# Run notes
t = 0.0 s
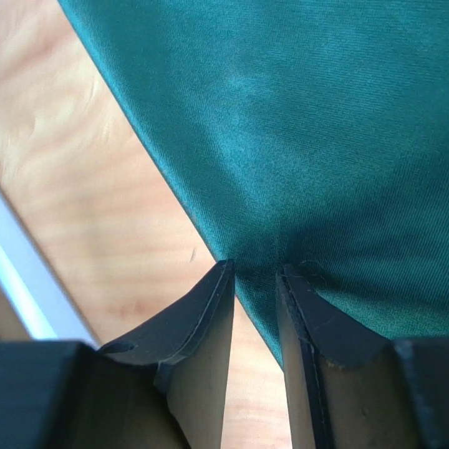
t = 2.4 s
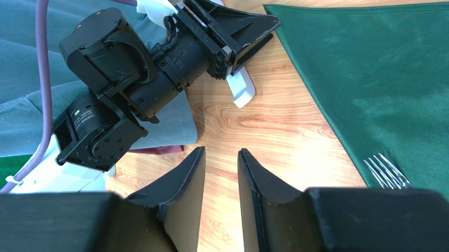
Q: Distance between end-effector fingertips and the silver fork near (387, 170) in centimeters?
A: 19.5cm
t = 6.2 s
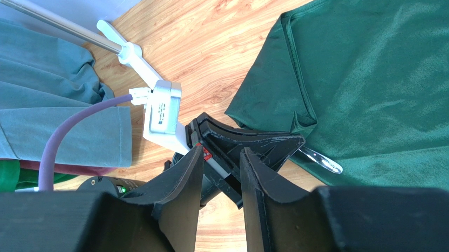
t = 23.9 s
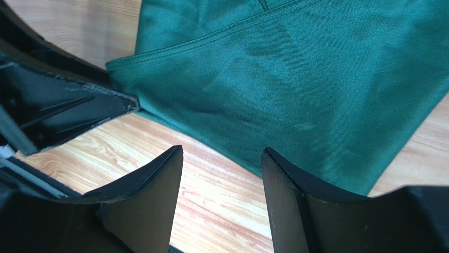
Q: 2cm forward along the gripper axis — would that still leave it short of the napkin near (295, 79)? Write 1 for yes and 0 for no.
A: 1
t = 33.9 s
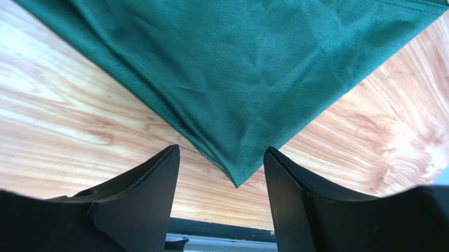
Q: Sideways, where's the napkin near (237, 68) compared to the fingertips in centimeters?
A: right by 1.1cm
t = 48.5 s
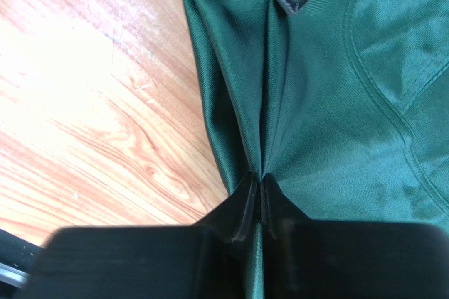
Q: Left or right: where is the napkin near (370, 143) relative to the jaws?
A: right
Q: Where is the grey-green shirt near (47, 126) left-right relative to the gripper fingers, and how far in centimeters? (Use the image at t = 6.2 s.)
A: left by 28.7cm
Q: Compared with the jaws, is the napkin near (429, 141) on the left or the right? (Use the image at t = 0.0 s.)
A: right
